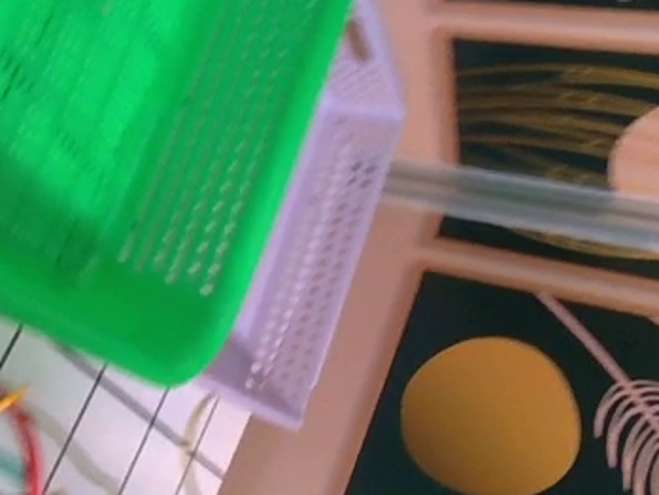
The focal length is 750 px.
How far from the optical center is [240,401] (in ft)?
1.86

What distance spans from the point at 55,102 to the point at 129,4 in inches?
3.38

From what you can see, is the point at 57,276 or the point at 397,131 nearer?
the point at 57,276

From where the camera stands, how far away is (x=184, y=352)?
0.43 m

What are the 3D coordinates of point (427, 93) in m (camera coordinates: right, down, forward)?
(0.101, -0.161, 0.828)

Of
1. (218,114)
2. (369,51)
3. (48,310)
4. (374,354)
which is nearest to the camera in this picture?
(48,310)

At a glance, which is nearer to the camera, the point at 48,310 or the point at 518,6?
the point at 48,310

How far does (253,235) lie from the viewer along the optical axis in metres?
0.47

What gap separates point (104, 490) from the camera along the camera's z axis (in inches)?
21.32

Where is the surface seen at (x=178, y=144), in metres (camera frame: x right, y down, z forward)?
(-0.101, -0.068, 0.493)

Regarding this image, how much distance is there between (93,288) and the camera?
17.89 inches

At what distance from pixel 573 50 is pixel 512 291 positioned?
27.6cm

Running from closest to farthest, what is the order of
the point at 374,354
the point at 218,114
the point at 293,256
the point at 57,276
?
the point at 57,276
the point at 218,114
the point at 293,256
the point at 374,354

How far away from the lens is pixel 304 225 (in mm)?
758

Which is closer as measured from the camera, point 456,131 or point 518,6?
point 518,6

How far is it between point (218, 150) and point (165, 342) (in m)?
0.14

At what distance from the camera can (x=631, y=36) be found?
683 millimetres

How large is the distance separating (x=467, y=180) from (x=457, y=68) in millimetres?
175

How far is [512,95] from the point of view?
0.79m

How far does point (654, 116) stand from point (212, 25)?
44.7 cm

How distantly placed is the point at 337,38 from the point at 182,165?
0.449ft

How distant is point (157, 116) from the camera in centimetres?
49.5

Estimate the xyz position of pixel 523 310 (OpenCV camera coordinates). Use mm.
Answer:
(212, 72, 862)
